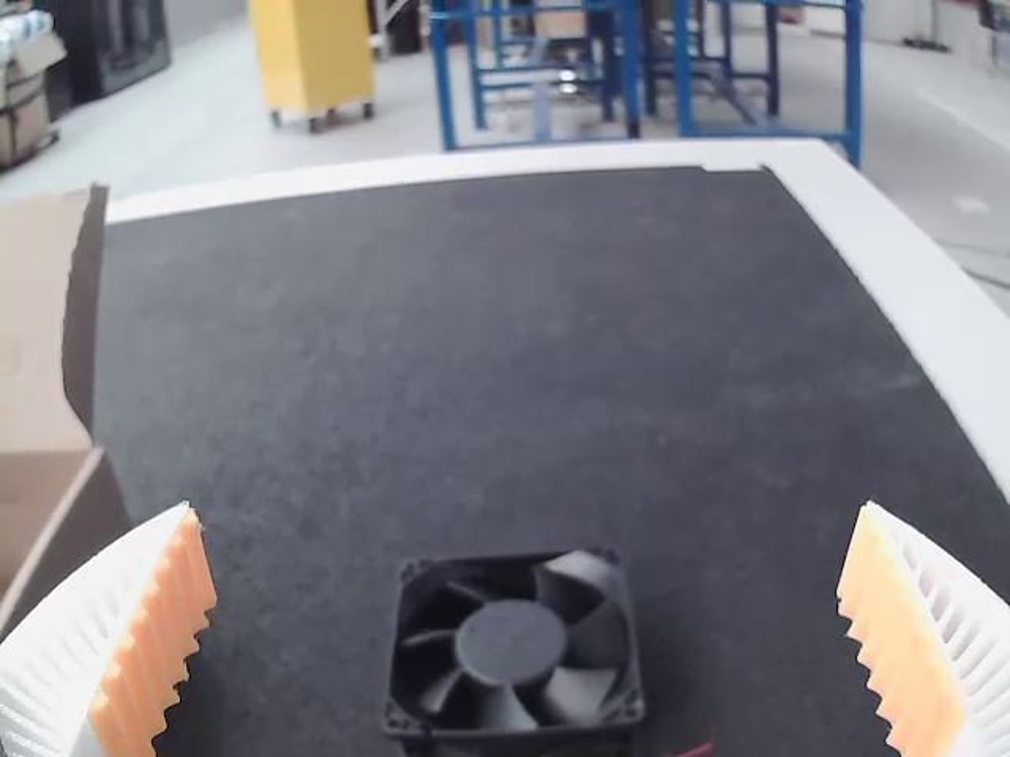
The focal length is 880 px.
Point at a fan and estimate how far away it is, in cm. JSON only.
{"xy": [513, 645], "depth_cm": 31.3}
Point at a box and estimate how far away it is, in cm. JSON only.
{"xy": [54, 398], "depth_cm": 34.5}
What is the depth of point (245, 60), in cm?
593.7
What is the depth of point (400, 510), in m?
0.441
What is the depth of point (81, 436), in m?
0.345
